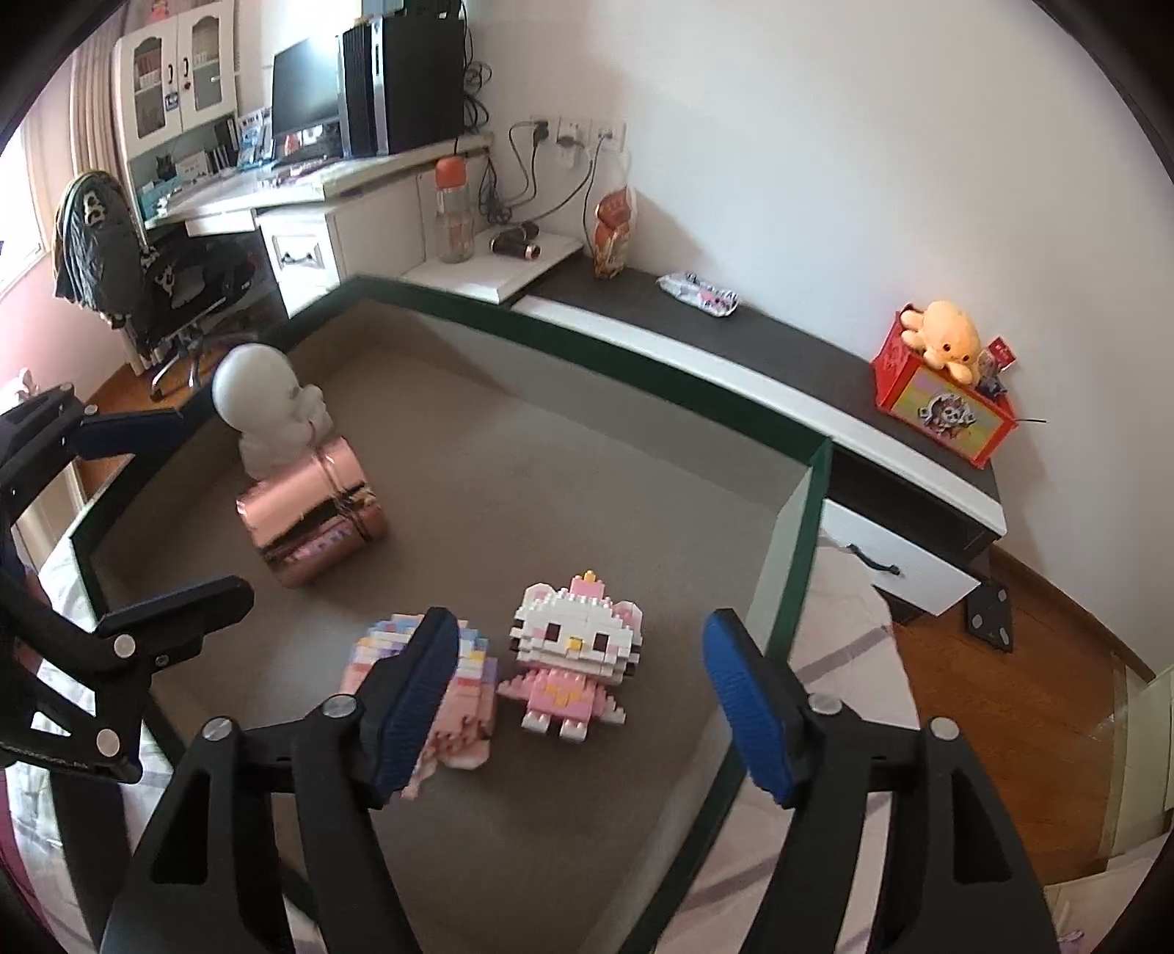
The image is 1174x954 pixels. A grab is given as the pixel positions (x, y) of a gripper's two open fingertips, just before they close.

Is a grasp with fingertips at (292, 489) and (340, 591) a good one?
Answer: Yes

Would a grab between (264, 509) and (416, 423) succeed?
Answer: No

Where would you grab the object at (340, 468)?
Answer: [[249, 554], [390, 478]]

